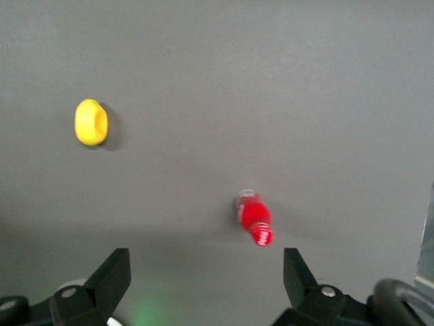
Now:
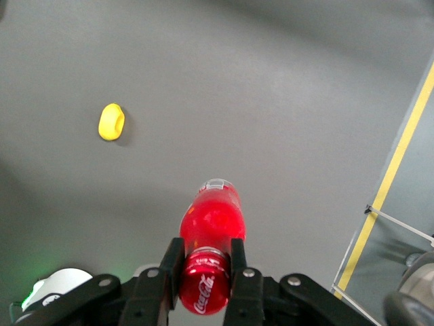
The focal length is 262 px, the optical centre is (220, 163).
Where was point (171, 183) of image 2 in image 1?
[181, 181]
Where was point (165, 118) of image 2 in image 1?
[155, 103]
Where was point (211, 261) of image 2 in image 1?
moved
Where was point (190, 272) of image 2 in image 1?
moved
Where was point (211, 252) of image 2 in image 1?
moved
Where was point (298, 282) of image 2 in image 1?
on the gripper
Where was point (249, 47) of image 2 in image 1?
out of view
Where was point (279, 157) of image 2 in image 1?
[307, 118]
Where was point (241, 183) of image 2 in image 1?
[268, 162]
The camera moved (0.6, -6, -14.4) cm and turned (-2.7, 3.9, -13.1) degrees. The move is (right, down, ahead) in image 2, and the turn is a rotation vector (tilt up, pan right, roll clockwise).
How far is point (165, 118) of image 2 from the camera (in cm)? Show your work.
In image 1: (155, 103)
Lens distortion: small
Corrected for the turn = (155, 103) rotated by (2.7, -3.9, 13.1) degrees = (152, 73)
Disparity in y = 73 - 118 = -45 px
Pixels from centre = 73 - 163 = -90 px
Depth = (focal length * move down - pixels from centre * move ahead) / disparity = (262 * (-6) - (-90) * (-14.4)) / (-45) = (-1572 - 1296) / (-45) = -2868 / (-45) = 63.7 cm
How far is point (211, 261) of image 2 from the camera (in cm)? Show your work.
In image 1: it moved, so can't triangulate
Depth by eye: about 12.5 cm
